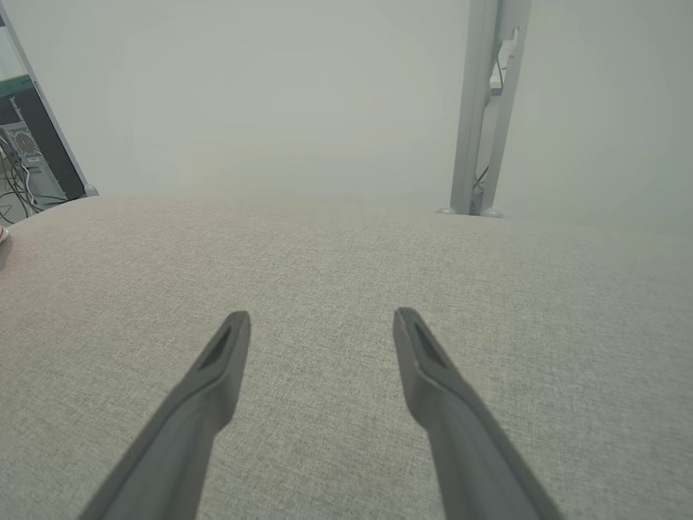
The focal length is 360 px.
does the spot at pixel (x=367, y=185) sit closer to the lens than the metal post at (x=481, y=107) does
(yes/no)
No
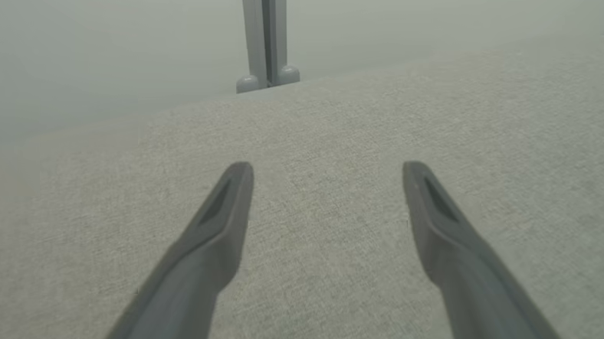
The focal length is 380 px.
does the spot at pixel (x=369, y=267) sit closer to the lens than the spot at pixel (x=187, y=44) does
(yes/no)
Yes
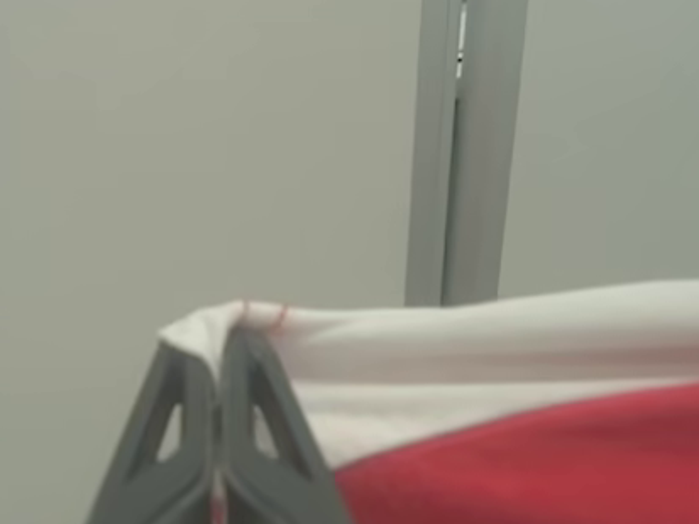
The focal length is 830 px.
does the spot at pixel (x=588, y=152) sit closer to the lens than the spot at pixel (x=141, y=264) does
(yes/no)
No
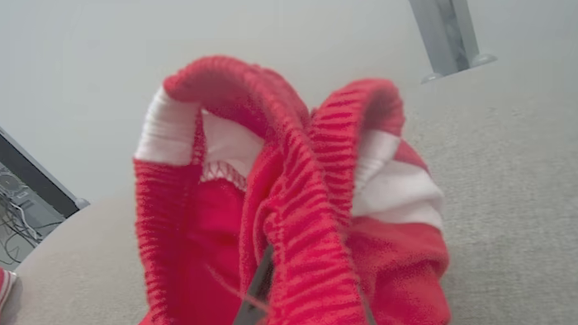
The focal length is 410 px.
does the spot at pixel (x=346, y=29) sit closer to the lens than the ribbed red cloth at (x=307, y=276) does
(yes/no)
No
